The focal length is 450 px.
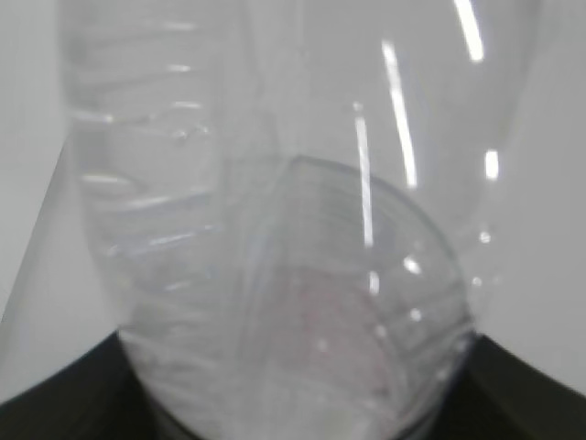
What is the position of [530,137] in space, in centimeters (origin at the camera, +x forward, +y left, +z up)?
(36.6, -19.0, 5.4)

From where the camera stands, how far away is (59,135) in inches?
19.43

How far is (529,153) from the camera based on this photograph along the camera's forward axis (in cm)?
36.4

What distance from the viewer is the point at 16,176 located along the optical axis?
432mm

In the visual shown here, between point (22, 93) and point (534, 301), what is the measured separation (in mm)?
484

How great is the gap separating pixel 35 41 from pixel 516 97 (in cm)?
44.8

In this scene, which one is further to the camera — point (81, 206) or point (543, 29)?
point (81, 206)

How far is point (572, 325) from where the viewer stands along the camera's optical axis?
1.112 feet

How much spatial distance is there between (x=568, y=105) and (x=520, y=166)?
0.06 meters

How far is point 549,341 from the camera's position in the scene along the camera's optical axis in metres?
0.34

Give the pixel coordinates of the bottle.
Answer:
(293, 229)

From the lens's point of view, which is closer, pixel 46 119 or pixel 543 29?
pixel 543 29

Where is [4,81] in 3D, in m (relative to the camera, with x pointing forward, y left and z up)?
(0.404, 0.260, 0.109)

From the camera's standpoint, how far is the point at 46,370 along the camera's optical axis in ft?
1.39

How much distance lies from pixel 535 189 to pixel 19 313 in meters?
0.48

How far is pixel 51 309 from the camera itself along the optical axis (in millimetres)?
444

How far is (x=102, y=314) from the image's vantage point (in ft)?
1.45
